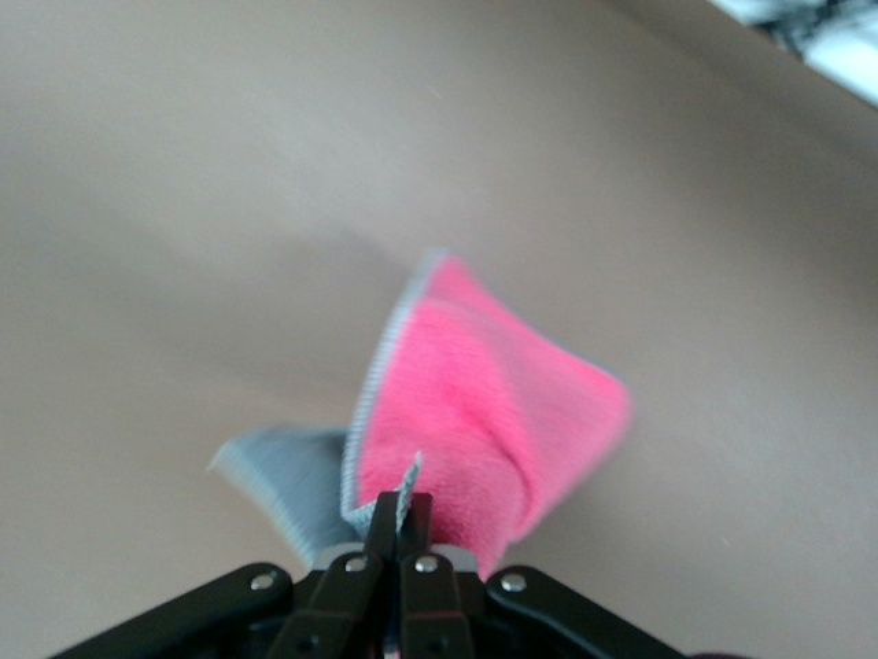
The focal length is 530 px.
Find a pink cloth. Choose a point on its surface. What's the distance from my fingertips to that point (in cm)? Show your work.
Where the fingertips would meet: at (407, 525), depth ≈ 16.4 cm
Pink cloth: at (511, 419), depth ≈ 20.8 cm
Forward = object depth − fingertip depth = 20.8 − 16.4 = 4.4 cm
Right of the fingertips ≈ 3.8 cm
Down from the fingertips ≈ -2.5 cm
Distance = √(forward² + right² + down²) = √(4.4² + 3.8² + (-2.5)²) = 6.3 cm
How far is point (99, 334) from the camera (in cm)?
38.6
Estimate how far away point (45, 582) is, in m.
0.40
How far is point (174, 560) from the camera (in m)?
0.39
